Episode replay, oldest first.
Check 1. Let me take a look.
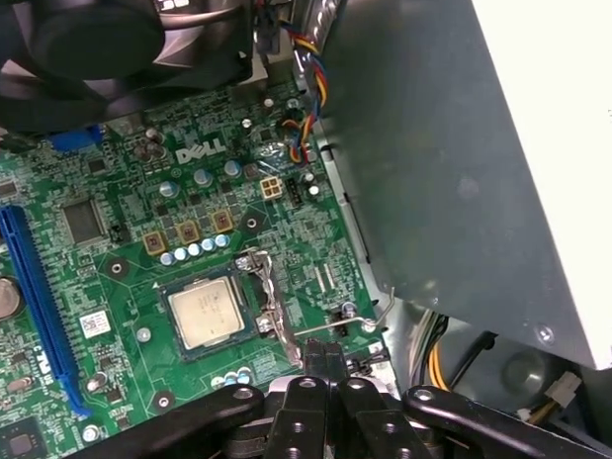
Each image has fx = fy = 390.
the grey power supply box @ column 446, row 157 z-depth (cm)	11.6
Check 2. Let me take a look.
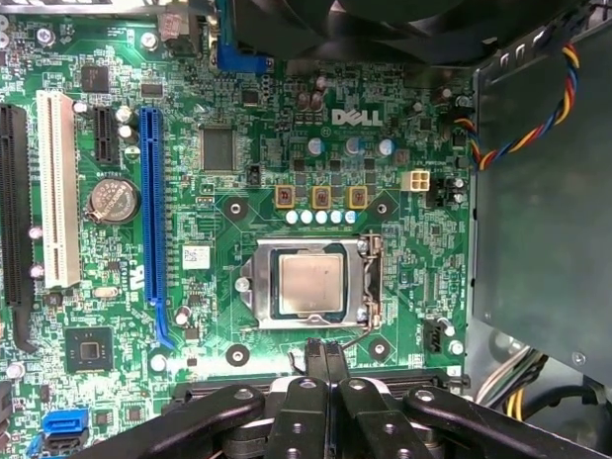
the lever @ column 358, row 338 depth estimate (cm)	20.8
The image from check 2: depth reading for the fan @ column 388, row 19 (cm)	11.6
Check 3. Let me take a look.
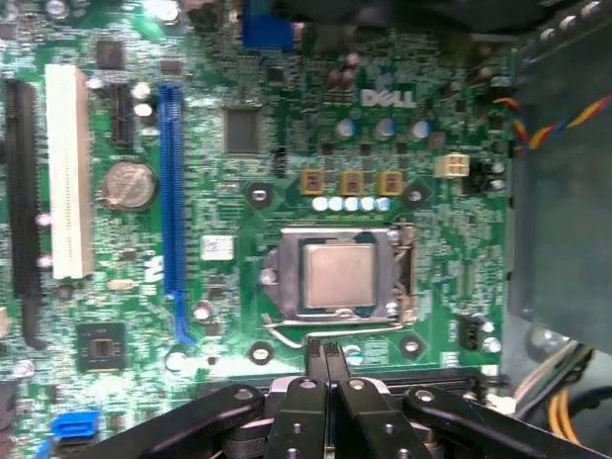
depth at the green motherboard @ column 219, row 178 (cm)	18.0
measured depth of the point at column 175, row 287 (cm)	16.9
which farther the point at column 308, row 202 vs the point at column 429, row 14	point at column 308, row 202
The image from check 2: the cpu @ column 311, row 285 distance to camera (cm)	19.7
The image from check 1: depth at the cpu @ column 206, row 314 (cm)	20.5
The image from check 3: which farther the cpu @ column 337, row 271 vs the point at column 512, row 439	cpu @ column 337, row 271
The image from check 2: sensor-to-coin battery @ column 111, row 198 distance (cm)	18.2
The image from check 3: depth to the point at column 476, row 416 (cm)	9.6
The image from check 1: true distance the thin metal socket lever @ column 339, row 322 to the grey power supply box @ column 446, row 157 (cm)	12.7
